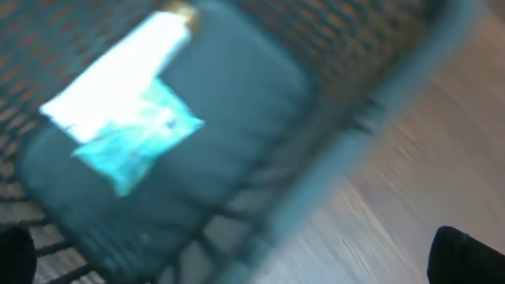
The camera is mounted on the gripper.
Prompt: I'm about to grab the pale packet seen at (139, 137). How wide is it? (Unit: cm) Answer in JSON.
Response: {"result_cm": 7.7}

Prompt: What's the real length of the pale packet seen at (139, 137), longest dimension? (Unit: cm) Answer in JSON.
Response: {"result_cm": 13.3}

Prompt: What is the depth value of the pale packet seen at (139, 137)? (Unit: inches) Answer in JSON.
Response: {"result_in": 18.4}

